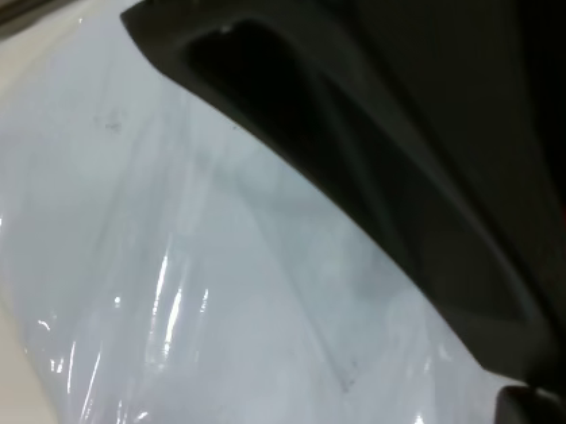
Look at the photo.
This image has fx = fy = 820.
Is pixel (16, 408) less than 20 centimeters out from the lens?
no

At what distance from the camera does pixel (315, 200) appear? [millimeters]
approx. 297 millimeters

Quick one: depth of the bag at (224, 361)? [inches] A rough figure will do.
approx. 12 inches

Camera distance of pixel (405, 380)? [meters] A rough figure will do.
approx. 0.27 meters

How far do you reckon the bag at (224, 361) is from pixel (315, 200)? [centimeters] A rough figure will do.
approx. 7 centimeters

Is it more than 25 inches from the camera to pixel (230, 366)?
no

